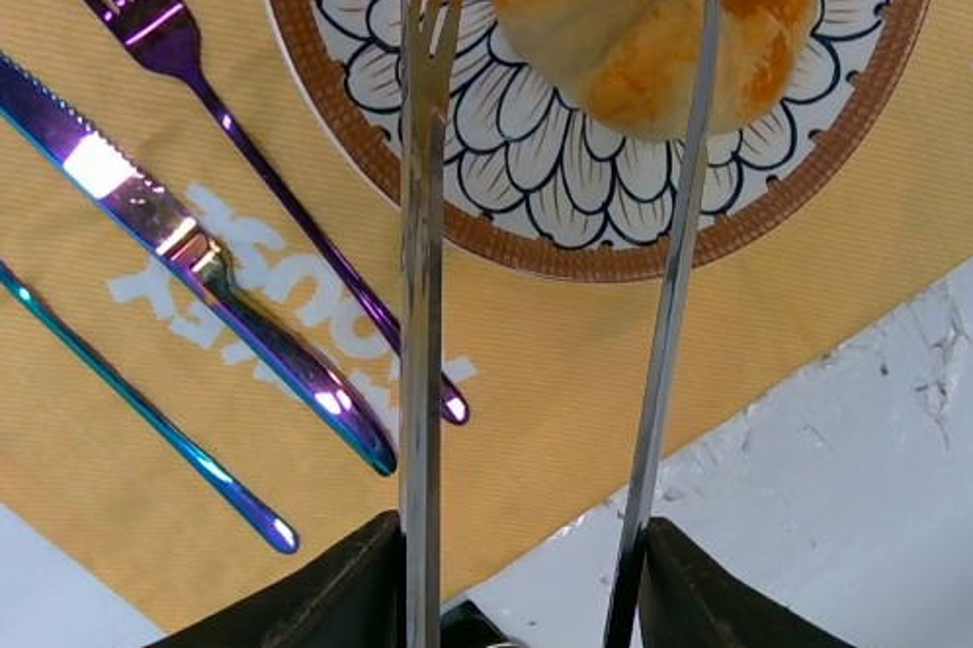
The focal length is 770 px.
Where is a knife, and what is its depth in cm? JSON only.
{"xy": [118, 184], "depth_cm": 25.4}
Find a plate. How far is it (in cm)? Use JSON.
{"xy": [551, 194], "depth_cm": 26.7}
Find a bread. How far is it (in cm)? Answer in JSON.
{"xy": [608, 28], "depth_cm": 21.4}
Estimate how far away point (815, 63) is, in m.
0.26
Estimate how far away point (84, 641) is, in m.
0.33
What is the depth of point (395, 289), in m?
0.29
